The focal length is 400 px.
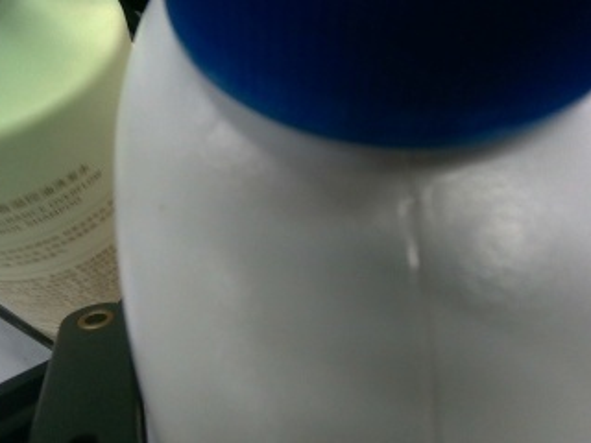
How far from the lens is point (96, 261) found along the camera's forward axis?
0.387ft

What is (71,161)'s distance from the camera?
3.51 inches

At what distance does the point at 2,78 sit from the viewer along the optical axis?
0.078 m

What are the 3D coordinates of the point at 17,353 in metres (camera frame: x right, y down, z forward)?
(-0.161, 0.077, 0.222)

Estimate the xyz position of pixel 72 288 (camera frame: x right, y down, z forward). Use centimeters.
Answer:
(-7.0, 2.1, 12.2)

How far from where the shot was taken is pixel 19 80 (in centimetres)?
7.9

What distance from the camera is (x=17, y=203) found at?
0.286 feet

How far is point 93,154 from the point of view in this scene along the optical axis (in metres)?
0.094

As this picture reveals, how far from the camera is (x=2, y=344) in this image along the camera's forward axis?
225 mm

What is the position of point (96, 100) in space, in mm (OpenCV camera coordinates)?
(-45, -27, 88)

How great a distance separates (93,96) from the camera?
0.087 metres

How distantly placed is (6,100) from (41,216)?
2.9 cm

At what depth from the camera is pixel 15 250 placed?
9.8 centimetres
